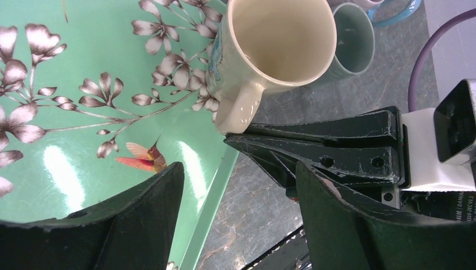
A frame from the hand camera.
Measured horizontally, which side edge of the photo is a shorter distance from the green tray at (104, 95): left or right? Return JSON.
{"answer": "left"}
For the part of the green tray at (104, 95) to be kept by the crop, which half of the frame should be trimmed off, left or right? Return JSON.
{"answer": "right"}
